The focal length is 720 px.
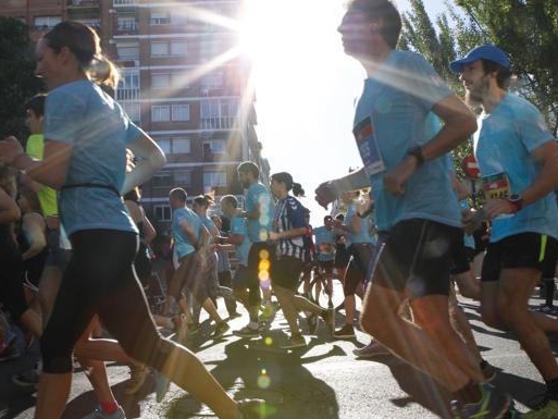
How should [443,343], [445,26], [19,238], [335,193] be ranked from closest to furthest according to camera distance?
[443,343] < [335,193] < [19,238] < [445,26]

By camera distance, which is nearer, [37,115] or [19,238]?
[37,115]

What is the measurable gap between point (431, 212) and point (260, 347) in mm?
4981

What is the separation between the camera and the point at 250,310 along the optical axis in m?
8.84

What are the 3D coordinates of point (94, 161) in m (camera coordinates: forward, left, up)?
(2.80, 0.72, 0.19)

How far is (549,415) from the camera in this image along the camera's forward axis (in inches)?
139

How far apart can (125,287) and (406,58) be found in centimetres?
147

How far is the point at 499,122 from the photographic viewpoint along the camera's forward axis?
3.85 m

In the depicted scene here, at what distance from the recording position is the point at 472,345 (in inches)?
196

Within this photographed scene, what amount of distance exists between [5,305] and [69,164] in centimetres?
334

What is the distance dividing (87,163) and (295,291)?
5123 millimetres

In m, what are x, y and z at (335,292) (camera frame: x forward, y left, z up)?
(20.24, -1.58, -2.31)

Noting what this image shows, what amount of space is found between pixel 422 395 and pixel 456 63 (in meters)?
2.10

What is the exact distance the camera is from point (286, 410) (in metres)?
4.22

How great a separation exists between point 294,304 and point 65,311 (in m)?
5.00

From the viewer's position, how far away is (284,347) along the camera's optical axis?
742cm

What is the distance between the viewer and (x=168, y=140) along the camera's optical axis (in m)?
57.7

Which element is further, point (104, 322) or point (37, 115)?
point (37, 115)

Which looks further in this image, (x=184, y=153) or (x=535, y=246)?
(x=184, y=153)

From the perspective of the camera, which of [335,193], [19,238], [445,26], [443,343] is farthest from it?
[445,26]

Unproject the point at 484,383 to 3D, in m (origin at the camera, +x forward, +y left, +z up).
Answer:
(2.75, -0.78, -0.66)

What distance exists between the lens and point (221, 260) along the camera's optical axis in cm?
1365

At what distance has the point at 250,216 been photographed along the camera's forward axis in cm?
769
